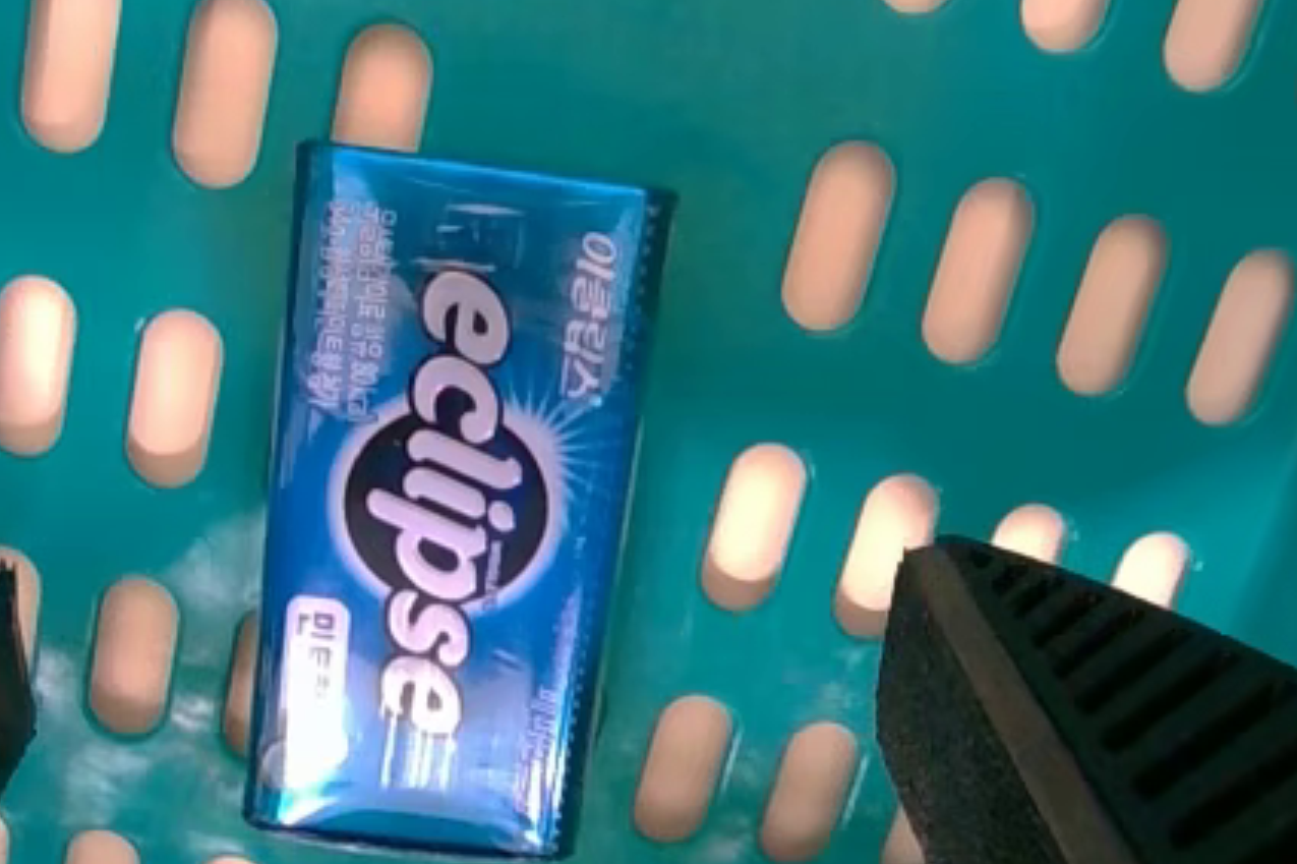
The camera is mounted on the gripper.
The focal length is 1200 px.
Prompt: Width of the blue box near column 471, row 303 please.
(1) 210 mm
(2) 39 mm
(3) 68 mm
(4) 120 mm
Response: 2

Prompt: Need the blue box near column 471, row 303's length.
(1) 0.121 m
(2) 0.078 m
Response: 2

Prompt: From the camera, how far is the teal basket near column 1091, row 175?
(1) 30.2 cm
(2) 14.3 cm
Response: 2

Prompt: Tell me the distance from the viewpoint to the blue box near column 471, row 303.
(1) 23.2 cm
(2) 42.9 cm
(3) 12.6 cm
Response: 3

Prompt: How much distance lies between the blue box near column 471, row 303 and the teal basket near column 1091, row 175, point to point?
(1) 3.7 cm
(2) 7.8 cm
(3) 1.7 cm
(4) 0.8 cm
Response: 2

